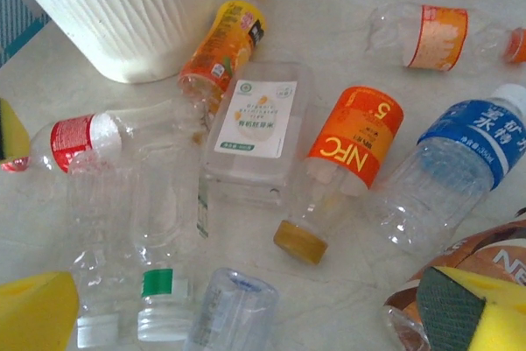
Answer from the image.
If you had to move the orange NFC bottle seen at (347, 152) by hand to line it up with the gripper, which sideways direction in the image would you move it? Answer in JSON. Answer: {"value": "left"}
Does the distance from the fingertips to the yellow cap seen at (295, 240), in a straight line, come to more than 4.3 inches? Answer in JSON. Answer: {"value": true}
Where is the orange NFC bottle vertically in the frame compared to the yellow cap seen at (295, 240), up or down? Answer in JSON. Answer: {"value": "up"}
